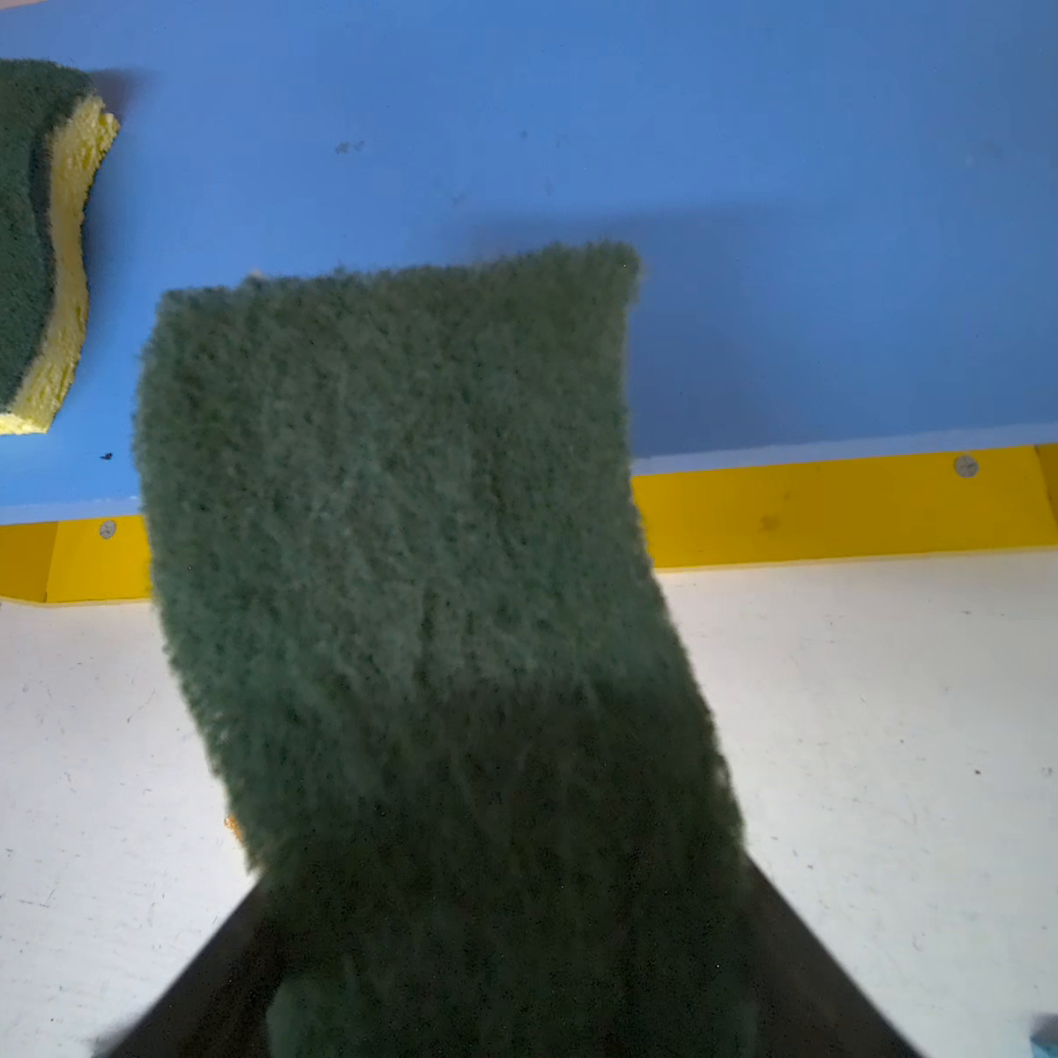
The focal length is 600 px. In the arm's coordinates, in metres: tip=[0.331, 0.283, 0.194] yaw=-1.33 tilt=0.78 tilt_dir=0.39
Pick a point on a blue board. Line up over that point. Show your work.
Blue board: at (981, 222)
Going straight down, the gripper lands at: (567, 770)
Error right in the picture ≈ 0.120 m
Error up in the picture ≈ 0.134 m
Picture right, in the arm's axes = (cos(yaw), sin(yaw)) = (cos(-1.33), sin(-1.33)) = (0.238, -0.971)
Picture up, in the arm's axes = (-sin(yaw), cos(yaw)) = (0.971, 0.238)
Move = error right × picture right + error up × picture up = 0.120 × (0.238, -0.971) + 0.134 × (0.971, 0.238) = (0.159, -0.085) m
Target = tip + move = (0.331, 0.283) + (0.159, -0.085) = (0.490, 0.198) m
Distance to move = √(0.159² + (-0.085)²) = 0.180 m
Lined up to begin with (within 0.02 m)? 0.180 ≥ 0.02, so no
